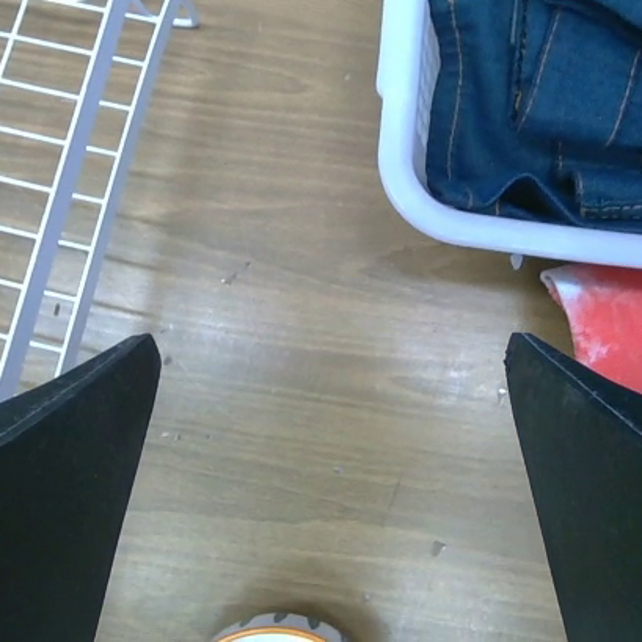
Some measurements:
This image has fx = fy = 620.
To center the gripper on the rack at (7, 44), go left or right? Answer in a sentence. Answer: With respect to the fingers, the rack at (7, 44) is located on the left.
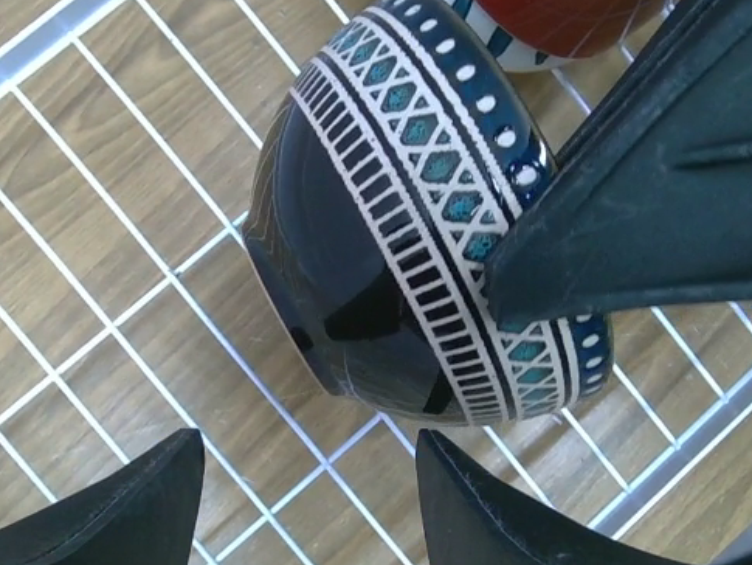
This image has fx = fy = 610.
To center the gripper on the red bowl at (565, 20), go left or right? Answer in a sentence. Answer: With respect to the fingers, the red bowl at (565, 20) is located on the right.
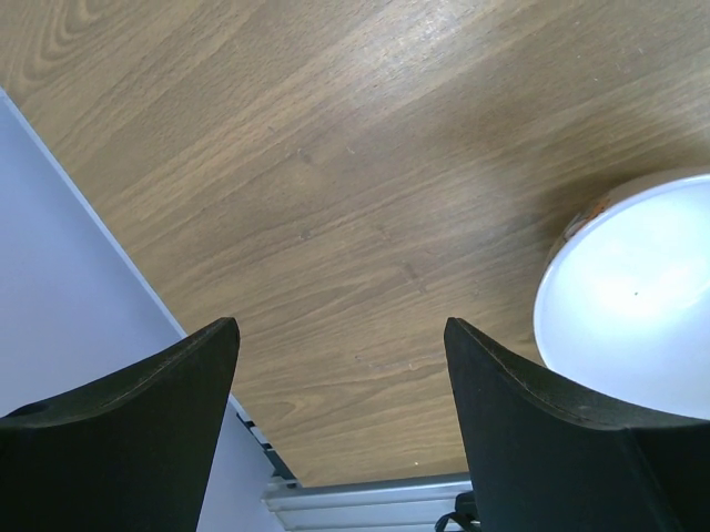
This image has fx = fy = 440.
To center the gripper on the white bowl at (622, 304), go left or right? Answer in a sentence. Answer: With respect to the fingers, the white bowl at (622, 304) is located on the right.
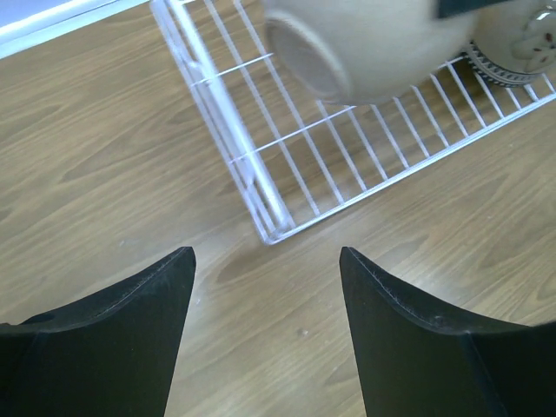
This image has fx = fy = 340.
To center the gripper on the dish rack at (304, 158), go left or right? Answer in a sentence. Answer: With respect to the fingers, the dish rack at (304, 158) is located on the right.
